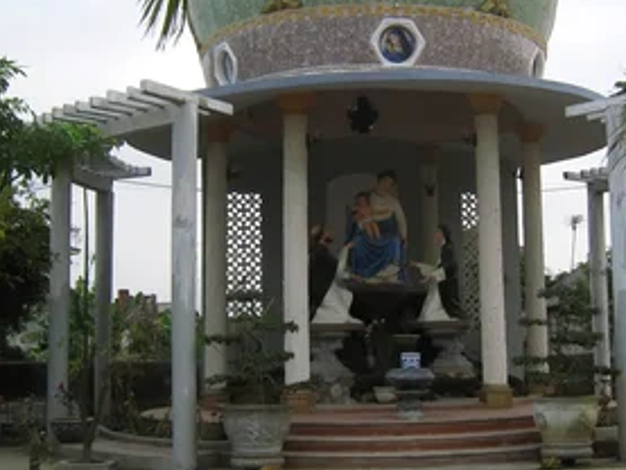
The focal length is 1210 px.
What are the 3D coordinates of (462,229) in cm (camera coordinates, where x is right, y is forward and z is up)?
(246, 1983, 9)

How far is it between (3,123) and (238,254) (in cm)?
1051

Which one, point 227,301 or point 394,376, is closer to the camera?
point 394,376

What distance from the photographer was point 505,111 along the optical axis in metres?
16.9

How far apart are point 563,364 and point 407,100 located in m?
5.56

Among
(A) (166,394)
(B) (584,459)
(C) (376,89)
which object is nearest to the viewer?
(B) (584,459)

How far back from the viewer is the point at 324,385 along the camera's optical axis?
1607 cm

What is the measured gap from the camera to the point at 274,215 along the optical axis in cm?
1943

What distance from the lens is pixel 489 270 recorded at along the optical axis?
15053 millimetres

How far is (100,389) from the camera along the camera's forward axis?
16.1 meters

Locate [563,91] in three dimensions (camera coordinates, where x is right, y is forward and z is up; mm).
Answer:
(3170, 15038, 1811)

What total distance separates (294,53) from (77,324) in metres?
5.17

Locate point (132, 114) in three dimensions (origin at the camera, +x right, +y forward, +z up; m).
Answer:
(-2.17, 14.66, 1.46)

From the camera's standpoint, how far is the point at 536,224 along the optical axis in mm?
17447

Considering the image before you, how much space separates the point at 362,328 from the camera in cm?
1709

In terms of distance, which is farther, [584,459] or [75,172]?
[75,172]

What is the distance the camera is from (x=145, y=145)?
18108mm

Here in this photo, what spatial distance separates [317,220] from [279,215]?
62cm

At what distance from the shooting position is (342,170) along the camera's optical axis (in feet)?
63.6

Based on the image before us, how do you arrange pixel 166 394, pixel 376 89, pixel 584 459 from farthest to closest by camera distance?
pixel 166 394 > pixel 376 89 > pixel 584 459

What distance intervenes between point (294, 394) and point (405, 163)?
5940 millimetres

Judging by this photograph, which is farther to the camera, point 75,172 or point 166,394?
point 166,394

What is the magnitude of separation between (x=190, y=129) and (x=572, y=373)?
5.06 m
